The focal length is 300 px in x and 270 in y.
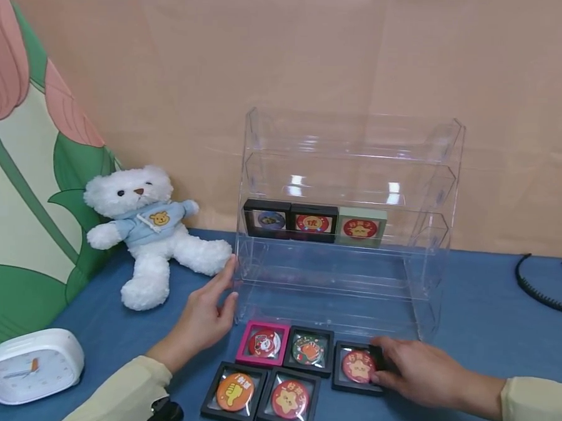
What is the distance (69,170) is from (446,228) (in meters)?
0.643

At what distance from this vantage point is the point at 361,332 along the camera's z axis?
1.557 feet

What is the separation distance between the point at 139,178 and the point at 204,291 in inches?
12.55

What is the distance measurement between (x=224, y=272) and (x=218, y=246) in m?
0.146

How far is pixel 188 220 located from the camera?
0.746 m

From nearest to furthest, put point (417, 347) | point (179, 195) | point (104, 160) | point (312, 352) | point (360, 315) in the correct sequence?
point (417, 347)
point (312, 352)
point (360, 315)
point (104, 160)
point (179, 195)

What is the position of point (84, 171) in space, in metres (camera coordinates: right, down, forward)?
(-0.372, -0.082, 0.592)

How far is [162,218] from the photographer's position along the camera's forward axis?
1.988ft

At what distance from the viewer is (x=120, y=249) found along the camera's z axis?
680 millimetres

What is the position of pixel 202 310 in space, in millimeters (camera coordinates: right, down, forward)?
(-104, 147, 402)

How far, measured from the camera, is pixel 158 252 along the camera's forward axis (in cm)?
59.4

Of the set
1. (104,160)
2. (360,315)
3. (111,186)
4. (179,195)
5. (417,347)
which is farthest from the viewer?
(179,195)

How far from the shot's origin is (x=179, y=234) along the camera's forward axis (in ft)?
2.034

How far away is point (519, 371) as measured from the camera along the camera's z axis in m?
0.409

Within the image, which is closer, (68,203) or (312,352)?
(312,352)

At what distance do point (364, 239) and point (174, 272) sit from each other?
37.6 centimetres

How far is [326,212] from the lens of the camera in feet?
1.431

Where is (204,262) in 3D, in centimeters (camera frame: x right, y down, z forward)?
(-14.6, 11.3, 58.7)

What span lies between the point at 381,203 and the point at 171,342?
1.431 ft

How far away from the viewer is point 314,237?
0.483 m

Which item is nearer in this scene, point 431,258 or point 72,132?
point 431,258

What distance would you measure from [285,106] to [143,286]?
0.403 metres

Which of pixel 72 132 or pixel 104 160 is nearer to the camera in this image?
pixel 72 132
